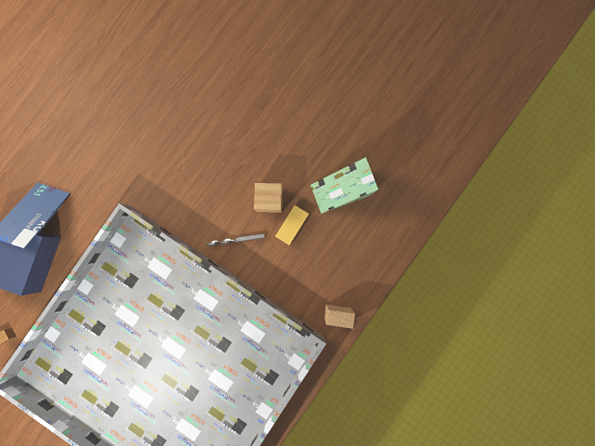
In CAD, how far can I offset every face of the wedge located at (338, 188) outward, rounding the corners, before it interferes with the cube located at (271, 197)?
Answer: 49 mm
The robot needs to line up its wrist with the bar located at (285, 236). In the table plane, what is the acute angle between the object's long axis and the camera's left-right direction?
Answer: 58°
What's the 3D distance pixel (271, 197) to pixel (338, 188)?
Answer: 113 mm
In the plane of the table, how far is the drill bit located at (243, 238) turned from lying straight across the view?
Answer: 8°
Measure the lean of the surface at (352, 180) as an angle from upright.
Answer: 49°
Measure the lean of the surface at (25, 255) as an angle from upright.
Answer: 90°
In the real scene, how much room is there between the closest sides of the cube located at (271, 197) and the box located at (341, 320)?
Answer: 177 mm
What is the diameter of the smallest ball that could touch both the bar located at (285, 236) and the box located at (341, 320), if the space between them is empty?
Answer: 120 mm
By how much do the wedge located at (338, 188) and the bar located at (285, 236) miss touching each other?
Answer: 21 mm
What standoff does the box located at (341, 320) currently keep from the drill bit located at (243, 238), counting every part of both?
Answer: 156 mm
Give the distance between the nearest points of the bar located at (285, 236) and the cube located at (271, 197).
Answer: 13 mm
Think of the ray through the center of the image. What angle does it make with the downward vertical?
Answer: 4°
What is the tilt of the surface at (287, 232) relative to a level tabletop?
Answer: 0°
